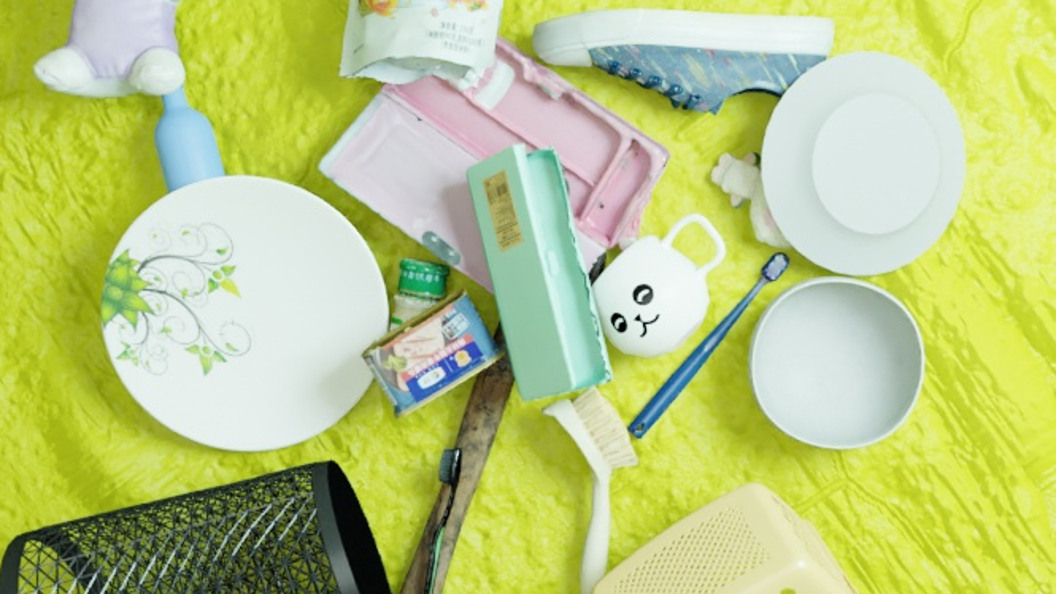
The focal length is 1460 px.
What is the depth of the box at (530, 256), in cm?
108.3
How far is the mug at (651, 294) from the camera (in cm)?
112.9
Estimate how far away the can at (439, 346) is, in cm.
113.4
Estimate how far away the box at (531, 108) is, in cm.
115.7
